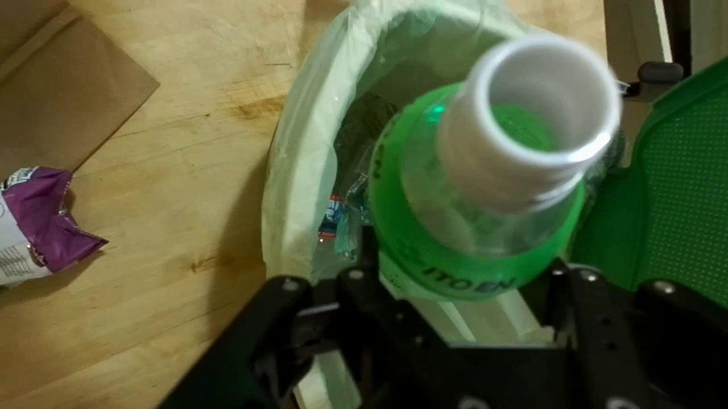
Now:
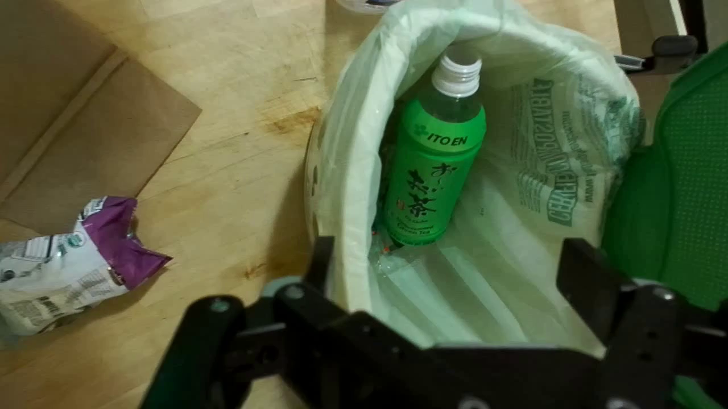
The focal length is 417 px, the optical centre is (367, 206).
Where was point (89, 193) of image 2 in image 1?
[21, 161]
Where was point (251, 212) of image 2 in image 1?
[205, 200]
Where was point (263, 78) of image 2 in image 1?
[232, 57]
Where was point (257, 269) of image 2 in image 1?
[205, 262]
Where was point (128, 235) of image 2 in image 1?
[60, 212]
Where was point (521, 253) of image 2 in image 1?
hidden
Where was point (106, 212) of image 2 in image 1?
[33, 184]
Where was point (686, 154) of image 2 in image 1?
[664, 181]
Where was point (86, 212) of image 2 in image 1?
[10, 181]
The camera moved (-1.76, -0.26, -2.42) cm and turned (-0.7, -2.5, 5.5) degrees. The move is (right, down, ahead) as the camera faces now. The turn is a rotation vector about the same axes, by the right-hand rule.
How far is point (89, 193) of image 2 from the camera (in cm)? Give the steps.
In image 1: (21, 161)
Lens distortion: small
Corrected for the turn = (21, 161) rotated by (0.7, 2.5, -5.5) degrees = (48, 189)
Shift in x = 48 - 89 = -41 px
Pixels from centre = 48 - 367 = -319 px
Depth = (focal length × move right - pixels from centre × move ahead) / shift = (417 × (-1.76) - (-319) × (-2.42)) / (-41) = (-733.92 - 771.98) / (-41) = -1505.9 / (-41) = 36.7 cm
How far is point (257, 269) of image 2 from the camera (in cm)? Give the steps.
In image 1: (205, 262)
Lens distortion: small
Corrected for the turn = (205, 262) rotated by (0.7, 2.5, -5.5) degrees = (232, 270)
Shift in x = 232 - 257 = -25 px
Pixels from centre = 232 - 367 = -135 px
Depth = (focal length × move right - pixels from centre × move ahead) / shift = (417 × (-1.76) - (-135) × (-2.42)) / (-25) = (-733.92 - 326.7) / (-25) = -1060.62 / (-25) = 42.4 cm
